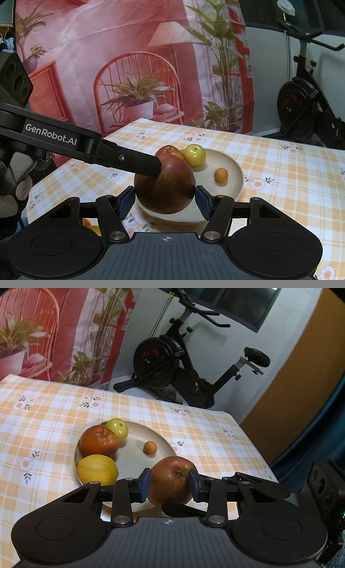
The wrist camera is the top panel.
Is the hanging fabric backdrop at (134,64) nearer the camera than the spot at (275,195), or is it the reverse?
Closer: the spot at (275,195)
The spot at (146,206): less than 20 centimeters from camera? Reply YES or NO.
YES
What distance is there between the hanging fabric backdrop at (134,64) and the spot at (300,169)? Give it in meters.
0.718 meters or so.
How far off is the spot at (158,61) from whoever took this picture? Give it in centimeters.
That's 66.5 centimeters.
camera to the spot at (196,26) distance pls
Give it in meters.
Estimated at 0.617 meters.
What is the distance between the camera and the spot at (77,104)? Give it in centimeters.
Roughly 64.1 centimeters.
